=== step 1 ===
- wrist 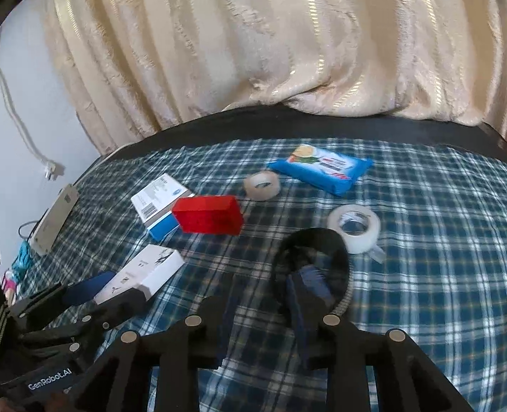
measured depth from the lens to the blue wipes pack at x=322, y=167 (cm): 21.2
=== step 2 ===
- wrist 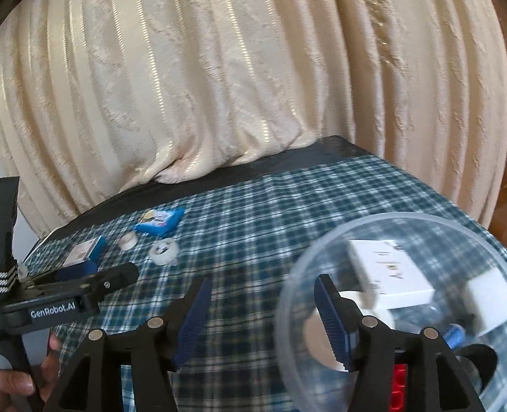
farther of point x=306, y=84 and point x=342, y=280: point x=306, y=84
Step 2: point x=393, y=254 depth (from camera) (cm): 17.0
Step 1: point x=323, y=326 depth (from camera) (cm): 6.8
